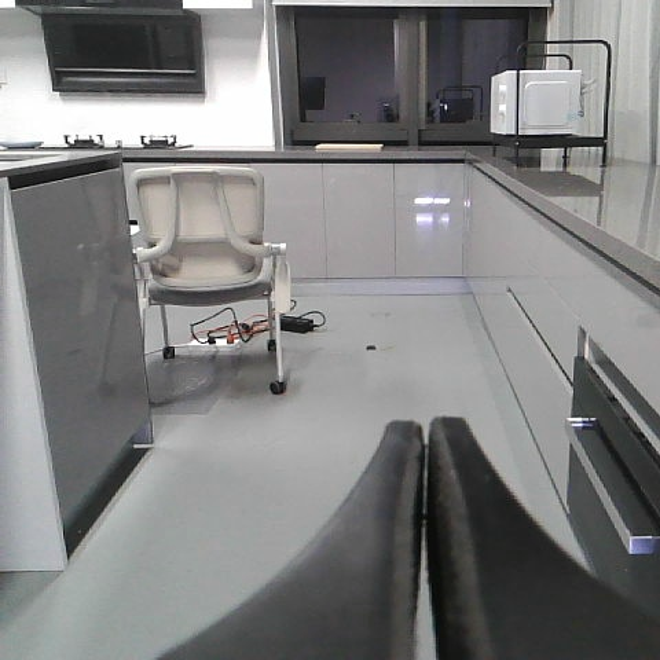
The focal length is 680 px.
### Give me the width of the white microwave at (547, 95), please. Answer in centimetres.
23.9 cm

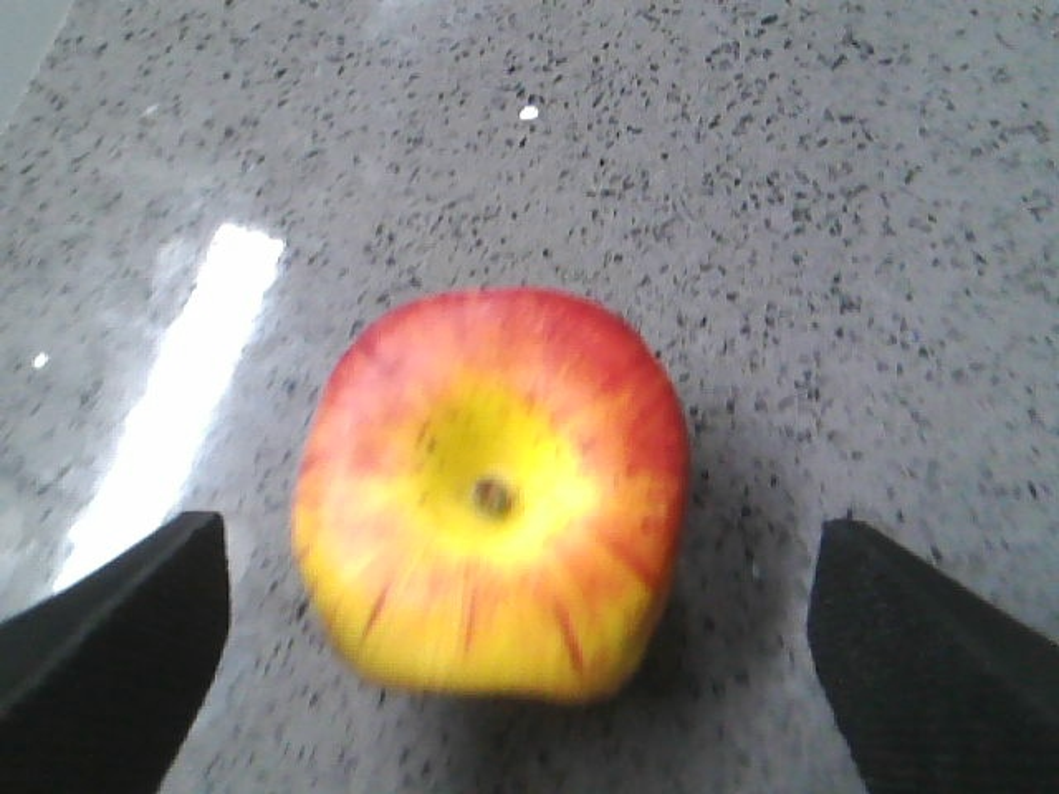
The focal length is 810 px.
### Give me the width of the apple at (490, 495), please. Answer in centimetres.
6.0 cm

